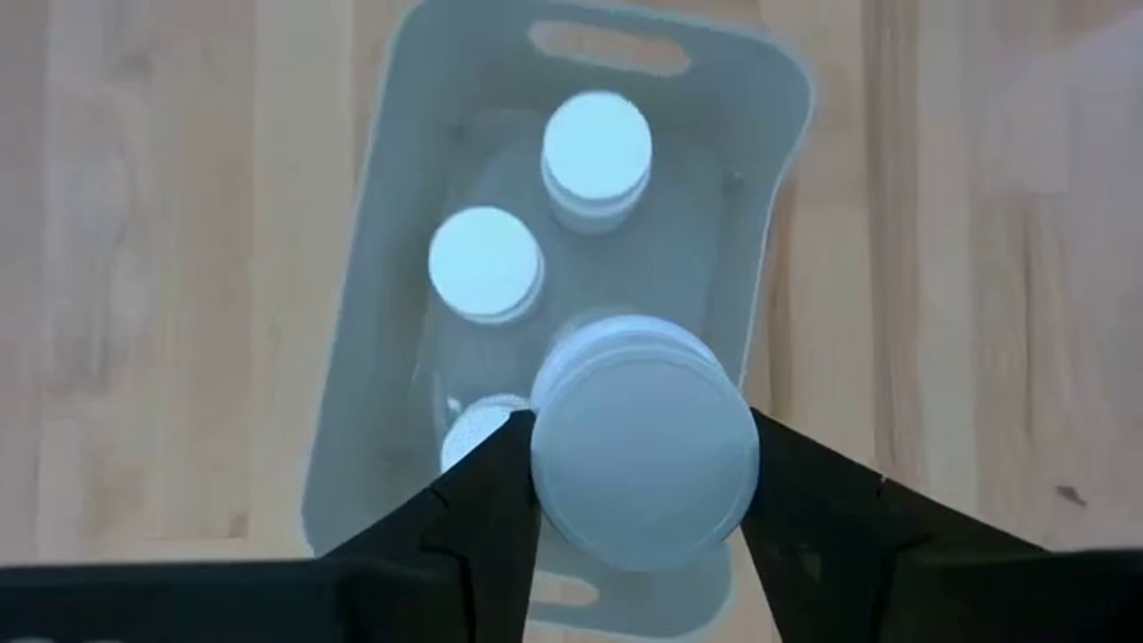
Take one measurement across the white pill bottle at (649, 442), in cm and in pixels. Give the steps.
Physical size ≈ 3.5 cm
Edge pixels: (531, 442), (758, 442)
Size in the image = 758 - 531 = 227 px
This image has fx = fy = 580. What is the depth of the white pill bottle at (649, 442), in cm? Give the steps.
Depth = focal length * physical size / size in the image = 580 * 3.5 / 227 = 8.9 cm
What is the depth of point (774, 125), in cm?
21.2
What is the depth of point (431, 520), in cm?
6.5
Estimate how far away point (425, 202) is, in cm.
24.5
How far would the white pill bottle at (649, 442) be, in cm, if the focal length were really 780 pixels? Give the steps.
Depth = focal length * physical size / size in the image = 780 * 3.5 / 227 = 12.0 cm
